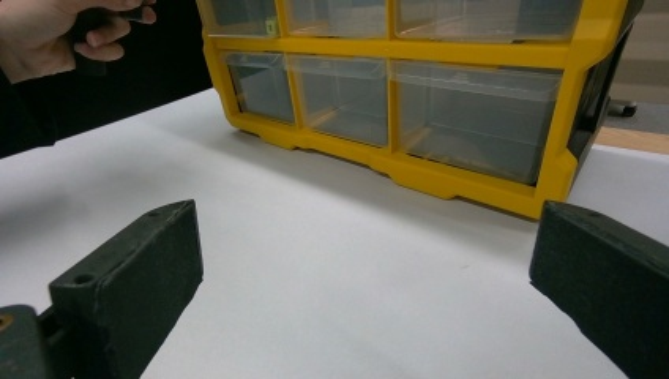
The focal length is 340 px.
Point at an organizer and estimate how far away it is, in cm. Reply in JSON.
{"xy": [447, 90], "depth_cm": 25.0}
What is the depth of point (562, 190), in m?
0.217
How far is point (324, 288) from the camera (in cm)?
21.8
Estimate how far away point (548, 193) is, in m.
0.222
